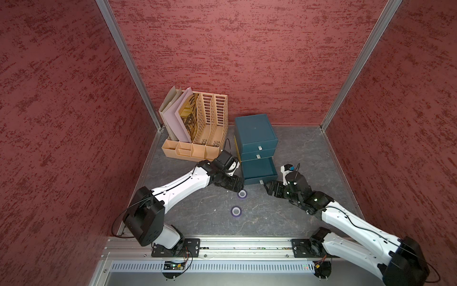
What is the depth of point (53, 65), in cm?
53.3
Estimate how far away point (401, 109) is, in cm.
69.8
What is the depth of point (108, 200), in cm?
76.8
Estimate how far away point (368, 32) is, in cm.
81.2
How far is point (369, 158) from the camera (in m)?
0.859
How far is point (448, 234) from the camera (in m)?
0.545
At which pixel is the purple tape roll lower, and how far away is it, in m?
(236, 211), 0.857 m
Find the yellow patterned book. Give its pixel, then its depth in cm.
(189, 111), 99.1 cm
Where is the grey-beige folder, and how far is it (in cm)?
(173, 96), 94.7 cm
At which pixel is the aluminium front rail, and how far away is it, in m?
(217, 255), 0.748 m
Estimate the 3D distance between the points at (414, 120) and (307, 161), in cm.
50.9
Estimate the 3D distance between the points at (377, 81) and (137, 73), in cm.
122.3
